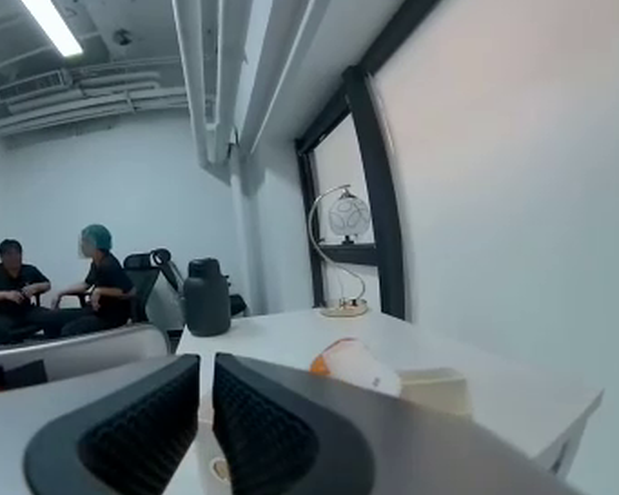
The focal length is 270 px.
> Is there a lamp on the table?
Yes, there is a lamp with a round shade on the table.
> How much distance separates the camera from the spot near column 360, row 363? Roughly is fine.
Somewhere near 0.2 m.
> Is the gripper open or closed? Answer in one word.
Closed
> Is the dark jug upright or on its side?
Standing upright
